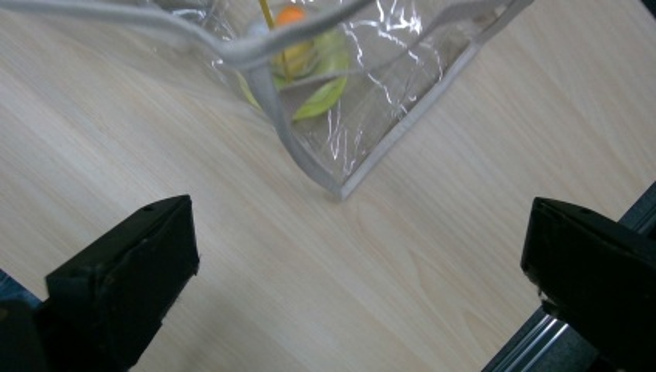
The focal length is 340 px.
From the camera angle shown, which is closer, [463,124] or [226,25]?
[226,25]

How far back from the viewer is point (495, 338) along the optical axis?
0.341 meters

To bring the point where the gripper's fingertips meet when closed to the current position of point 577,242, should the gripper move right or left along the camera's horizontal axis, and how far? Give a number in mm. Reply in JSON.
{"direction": "right", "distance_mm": 46}

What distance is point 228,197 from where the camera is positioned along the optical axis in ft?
0.998

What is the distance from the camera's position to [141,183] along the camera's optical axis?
11.64 inches

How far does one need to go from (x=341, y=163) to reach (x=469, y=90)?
5.66 inches

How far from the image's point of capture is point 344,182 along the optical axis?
31.4 cm

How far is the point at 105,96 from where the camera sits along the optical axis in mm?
288

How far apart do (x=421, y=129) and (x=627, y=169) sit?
22.6cm

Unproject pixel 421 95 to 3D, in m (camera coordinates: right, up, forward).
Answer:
(0.088, 0.085, 0.316)

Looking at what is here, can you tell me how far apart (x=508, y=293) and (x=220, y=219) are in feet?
0.964

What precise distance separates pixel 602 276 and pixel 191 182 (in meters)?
0.293

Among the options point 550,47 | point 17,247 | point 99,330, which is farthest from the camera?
point 550,47

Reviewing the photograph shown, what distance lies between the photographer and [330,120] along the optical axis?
0.309m

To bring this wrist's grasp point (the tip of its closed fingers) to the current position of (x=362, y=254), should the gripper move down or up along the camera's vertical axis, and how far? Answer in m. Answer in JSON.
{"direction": "down", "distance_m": 0.060}

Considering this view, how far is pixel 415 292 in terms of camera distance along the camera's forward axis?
1.079ft

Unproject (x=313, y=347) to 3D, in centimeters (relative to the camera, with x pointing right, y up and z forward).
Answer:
(-1.3, -15.5, 32.0)

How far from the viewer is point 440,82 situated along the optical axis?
31.3cm

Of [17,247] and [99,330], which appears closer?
[99,330]

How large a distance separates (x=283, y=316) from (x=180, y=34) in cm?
27.0

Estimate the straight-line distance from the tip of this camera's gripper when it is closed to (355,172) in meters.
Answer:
0.204

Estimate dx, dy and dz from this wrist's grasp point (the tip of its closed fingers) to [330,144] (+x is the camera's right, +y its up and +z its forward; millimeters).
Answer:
(-6, 44, 198)

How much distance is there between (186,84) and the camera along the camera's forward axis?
295 millimetres

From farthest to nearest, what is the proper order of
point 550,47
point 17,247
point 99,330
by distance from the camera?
point 550,47
point 17,247
point 99,330

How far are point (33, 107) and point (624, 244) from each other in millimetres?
384

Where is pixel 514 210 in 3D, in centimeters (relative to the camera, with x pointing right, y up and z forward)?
(18.7, -2.5, 33.5)

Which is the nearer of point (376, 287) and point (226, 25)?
point (226, 25)
